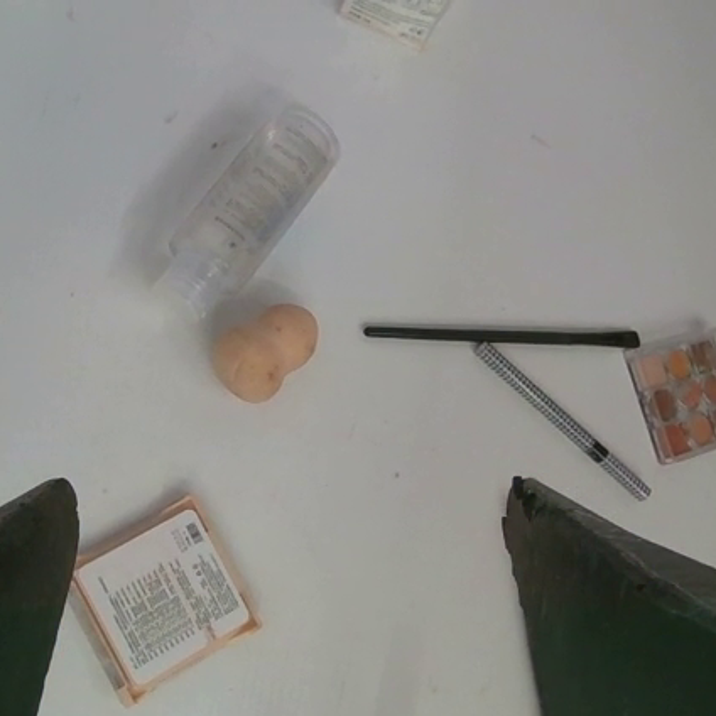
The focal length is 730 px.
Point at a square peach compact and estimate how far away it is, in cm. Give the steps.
Location: (679, 367)
Endpoints: (671, 340), (707, 451)
Size in the image = sqrt((707 - 671)^2 + (451 - 340)^2) = 117 px
True size ≈ 6.9 cm
Distance from the camera = focal length * true size / size in the image = 730 * 6.9 / 117 = 43.1 cm
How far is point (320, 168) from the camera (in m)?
0.359
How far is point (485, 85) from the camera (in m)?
0.435
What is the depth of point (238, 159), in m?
0.359
